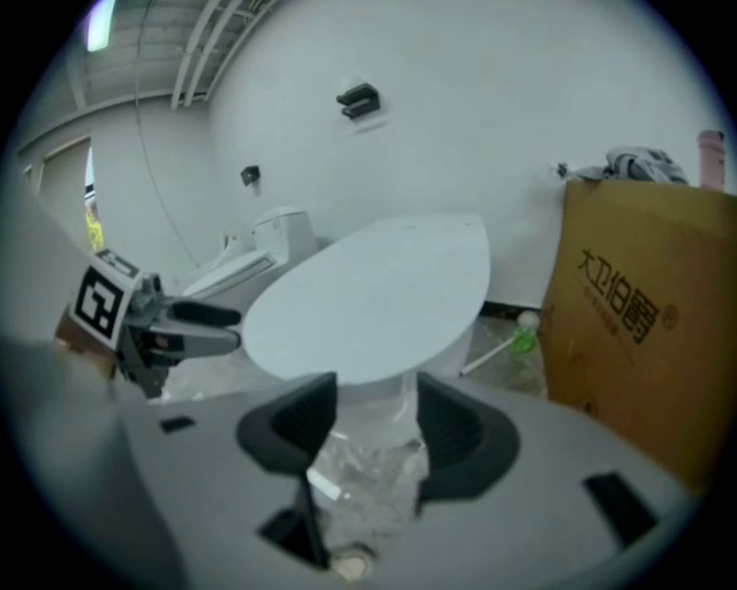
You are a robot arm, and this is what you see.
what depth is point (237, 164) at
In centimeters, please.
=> 122.8 cm.
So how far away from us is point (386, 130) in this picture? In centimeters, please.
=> 61.4 cm.
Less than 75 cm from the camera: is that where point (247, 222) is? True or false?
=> False.
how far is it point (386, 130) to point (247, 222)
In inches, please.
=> 68.5 in.
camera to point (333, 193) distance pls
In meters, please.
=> 0.909 m.
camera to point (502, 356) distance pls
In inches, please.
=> 22.4 in.
